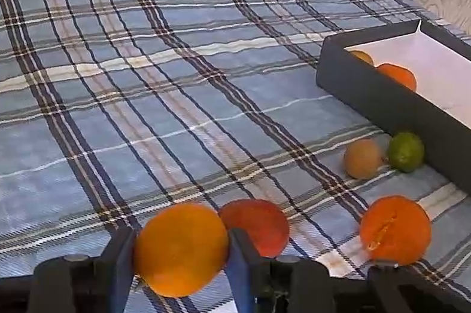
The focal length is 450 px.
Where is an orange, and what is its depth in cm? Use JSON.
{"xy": [181, 248], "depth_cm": 13.4}
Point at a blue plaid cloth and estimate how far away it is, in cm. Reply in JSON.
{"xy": [11, 129], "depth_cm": 27.0}
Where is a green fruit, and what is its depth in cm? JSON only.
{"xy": [407, 151], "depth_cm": 27.1}
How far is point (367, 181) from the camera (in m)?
0.267
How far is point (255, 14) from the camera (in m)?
0.455
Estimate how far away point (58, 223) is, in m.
0.218
